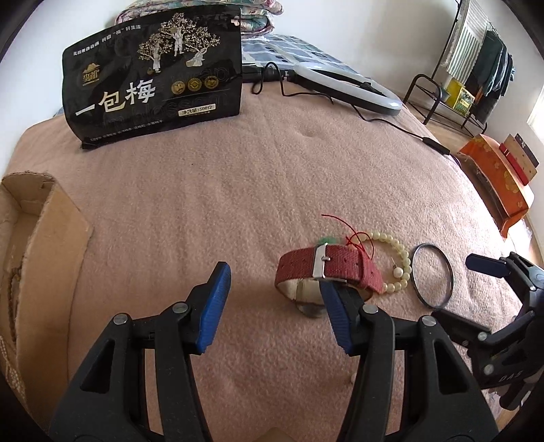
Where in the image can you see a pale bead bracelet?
(396, 263)

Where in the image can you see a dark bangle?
(432, 275)

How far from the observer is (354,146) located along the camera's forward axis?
0.819 ft

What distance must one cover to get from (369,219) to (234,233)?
123mm

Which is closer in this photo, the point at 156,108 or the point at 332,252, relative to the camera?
the point at 332,252

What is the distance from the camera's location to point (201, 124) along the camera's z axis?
234 mm

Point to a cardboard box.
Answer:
(37, 245)

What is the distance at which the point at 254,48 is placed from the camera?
1.962 feet

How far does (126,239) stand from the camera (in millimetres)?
137

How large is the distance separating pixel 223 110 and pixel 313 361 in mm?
276

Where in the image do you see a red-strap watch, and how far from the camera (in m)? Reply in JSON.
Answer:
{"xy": [328, 268], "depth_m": 0.095}

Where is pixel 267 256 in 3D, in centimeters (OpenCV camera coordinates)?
(-0.4, 3.0, 14.9)

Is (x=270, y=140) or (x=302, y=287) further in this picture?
(x=270, y=140)

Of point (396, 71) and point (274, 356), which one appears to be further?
point (396, 71)

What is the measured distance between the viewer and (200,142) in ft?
0.696

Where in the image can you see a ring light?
(346,88)

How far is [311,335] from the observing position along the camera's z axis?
4.72 inches

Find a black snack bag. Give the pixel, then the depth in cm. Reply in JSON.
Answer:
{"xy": [153, 74], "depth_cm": 17.3}

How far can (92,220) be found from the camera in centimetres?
13.9

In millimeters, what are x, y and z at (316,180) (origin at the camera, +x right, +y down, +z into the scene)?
(43, -33, 200)

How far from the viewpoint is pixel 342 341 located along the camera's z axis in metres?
0.066

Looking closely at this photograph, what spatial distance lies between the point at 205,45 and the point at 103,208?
0.681 ft

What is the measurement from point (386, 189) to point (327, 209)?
0.290ft
